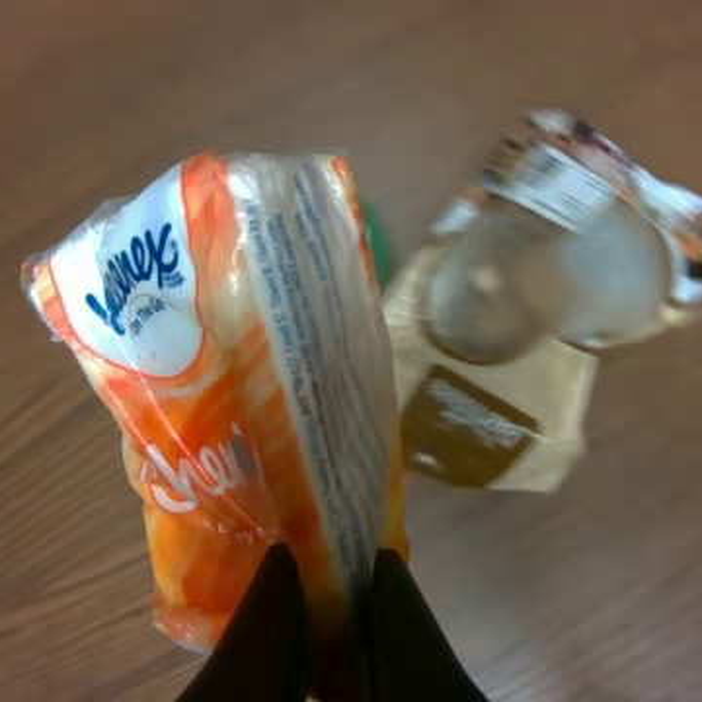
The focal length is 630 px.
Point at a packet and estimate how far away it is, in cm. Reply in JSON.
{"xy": [578, 260], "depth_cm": 32.3}
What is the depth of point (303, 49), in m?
0.399
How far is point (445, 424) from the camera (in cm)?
34.9
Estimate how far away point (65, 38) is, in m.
0.412
